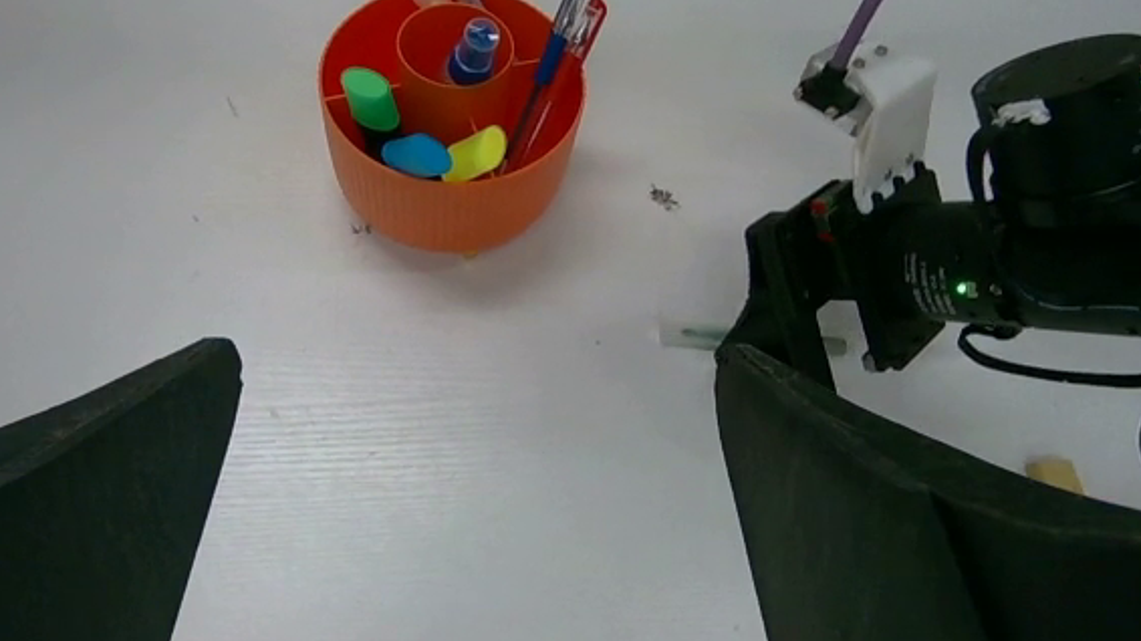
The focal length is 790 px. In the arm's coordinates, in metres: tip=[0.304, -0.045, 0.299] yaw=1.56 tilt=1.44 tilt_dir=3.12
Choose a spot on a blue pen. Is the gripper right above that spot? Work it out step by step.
Blue pen: pixel (571, 17)
Spot straight below the gripper: (433, 603)
Gap right in the image: about 0.059 m
Gap up in the image: about 0.285 m
Image right, in the arm's axes = (cos(yaw), sin(yaw)) = (cos(1.56), sin(1.56)) = (0.011, 1.000)
Image up, in the arm's axes = (-sin(yaw), cos(yaw)) = (-1.000, 0.011)
Move = gap right * image right + gap up * image up = 0.059 * (0.011, 1.000) + 0.285 * (-1.000, 0.011) = (-0.284, 0.062) m
New position = tip + move = (0.304, -0.045) + (-0.284, 0.062) = (0.020, 0.017) m
Length of the move = sqrt((-0.284)^2 + 0.062^2) = 0.291 m
Lined up (within 0.02 m)? 0.291 >= 0.02, so no
